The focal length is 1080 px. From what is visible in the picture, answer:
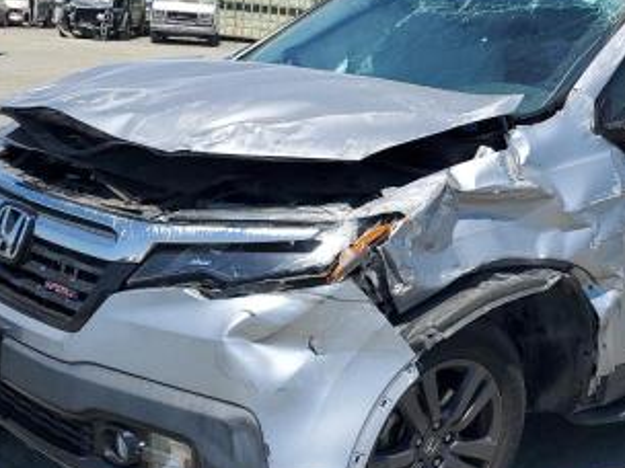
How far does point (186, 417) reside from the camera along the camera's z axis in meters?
2.81

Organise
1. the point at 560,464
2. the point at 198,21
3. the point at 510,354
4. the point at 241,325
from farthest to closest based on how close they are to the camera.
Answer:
1. the point at 198,21
2. the point at 560,464
3. the point at 510,354
4. the point at 241,325

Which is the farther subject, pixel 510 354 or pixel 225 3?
pixel 225 3

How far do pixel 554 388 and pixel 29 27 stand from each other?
1576 inches

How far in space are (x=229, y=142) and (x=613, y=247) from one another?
1.36m

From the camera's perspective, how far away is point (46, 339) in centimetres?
308

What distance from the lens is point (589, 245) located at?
344 cm

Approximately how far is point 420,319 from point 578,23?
5.07 feet

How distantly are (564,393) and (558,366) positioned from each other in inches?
3.7

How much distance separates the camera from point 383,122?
309 centimetres

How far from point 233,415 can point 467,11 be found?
85.9 inches

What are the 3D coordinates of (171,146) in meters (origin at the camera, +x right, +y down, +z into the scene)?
(-0.38, -0.24, 3.01)

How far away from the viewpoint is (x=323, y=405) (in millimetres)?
2796

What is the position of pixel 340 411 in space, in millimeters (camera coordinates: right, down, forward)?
(74, 460, 2817)

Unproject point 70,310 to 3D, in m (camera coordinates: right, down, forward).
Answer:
(-0.66, 0.21, 3.07)

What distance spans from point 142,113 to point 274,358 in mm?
906

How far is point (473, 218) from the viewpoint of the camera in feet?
10.3

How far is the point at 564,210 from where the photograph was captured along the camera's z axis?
3.37 meters

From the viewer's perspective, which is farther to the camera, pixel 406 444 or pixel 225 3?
pixel 225 3

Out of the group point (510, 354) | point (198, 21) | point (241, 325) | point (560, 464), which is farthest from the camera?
point (198, 21)

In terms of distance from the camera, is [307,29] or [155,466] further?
[307,29]

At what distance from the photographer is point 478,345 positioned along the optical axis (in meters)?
3.21

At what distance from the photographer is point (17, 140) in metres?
3.68
